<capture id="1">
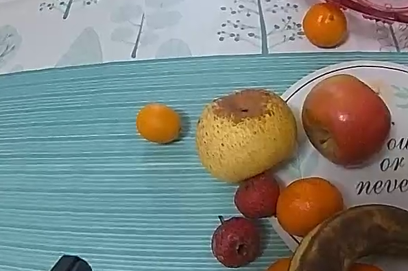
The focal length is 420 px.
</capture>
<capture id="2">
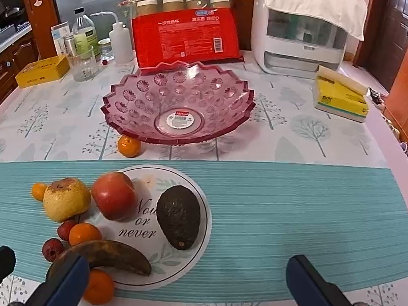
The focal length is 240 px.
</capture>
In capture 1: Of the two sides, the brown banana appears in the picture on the right.
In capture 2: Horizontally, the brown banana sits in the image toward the left.
